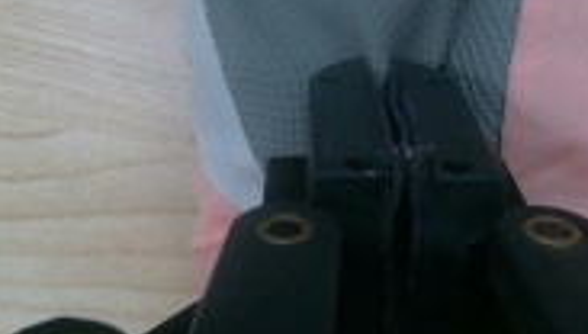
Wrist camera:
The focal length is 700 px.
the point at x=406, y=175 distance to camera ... 3.4 in
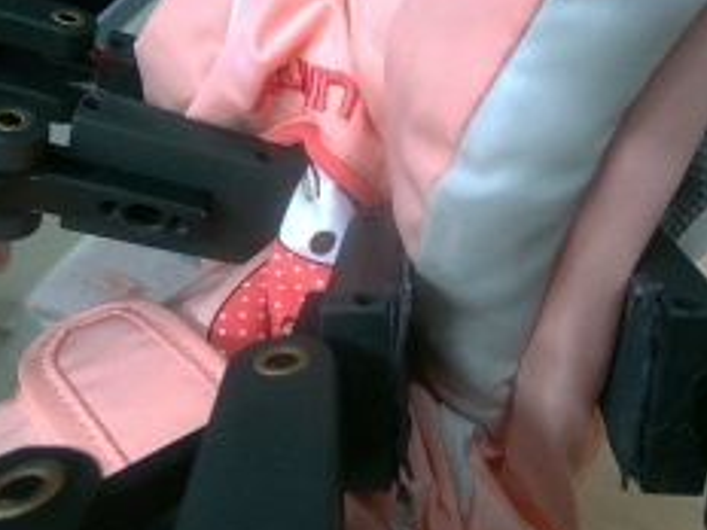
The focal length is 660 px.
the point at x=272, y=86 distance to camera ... 3.6 in
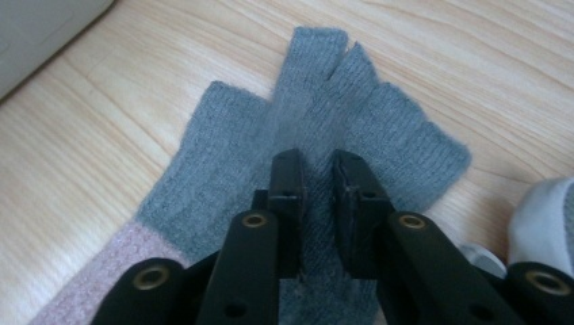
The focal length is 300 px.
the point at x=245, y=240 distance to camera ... 2.5 in
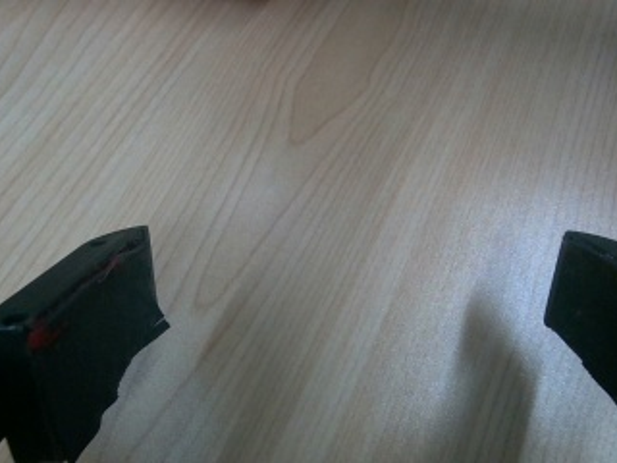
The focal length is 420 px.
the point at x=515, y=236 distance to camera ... 4.7 in
